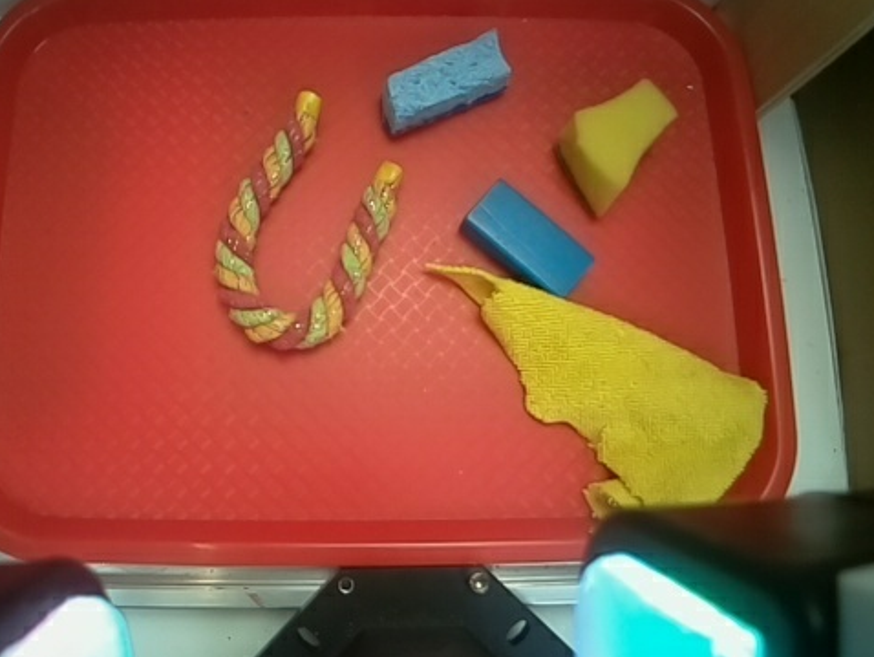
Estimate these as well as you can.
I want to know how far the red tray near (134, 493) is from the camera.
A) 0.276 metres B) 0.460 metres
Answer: A
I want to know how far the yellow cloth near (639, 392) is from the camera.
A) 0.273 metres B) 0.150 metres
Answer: A
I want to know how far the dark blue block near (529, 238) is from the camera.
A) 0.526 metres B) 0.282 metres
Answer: B
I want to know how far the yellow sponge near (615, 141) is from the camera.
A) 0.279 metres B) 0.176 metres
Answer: A
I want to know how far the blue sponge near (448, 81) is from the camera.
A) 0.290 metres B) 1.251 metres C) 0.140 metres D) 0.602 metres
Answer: A
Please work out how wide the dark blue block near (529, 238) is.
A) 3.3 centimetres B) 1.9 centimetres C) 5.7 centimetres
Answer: A
